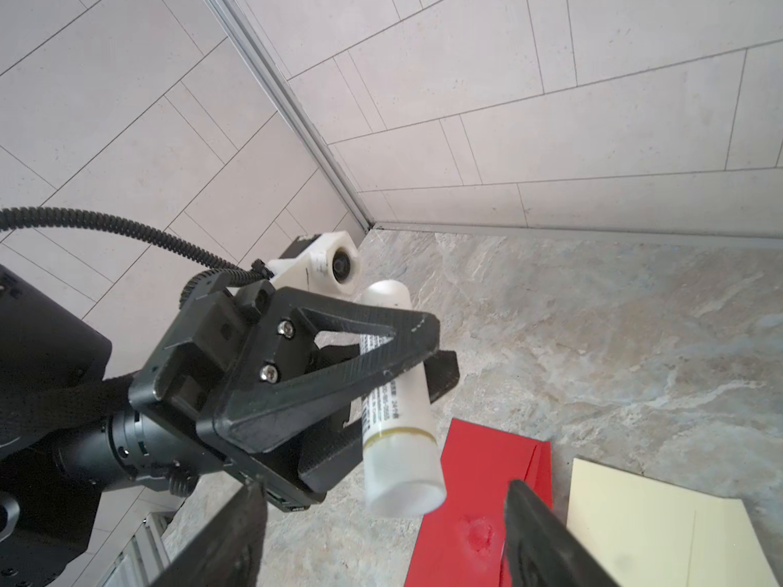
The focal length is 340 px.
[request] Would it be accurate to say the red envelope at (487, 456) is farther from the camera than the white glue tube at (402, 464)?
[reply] yes
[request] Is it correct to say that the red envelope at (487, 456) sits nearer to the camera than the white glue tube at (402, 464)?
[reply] no
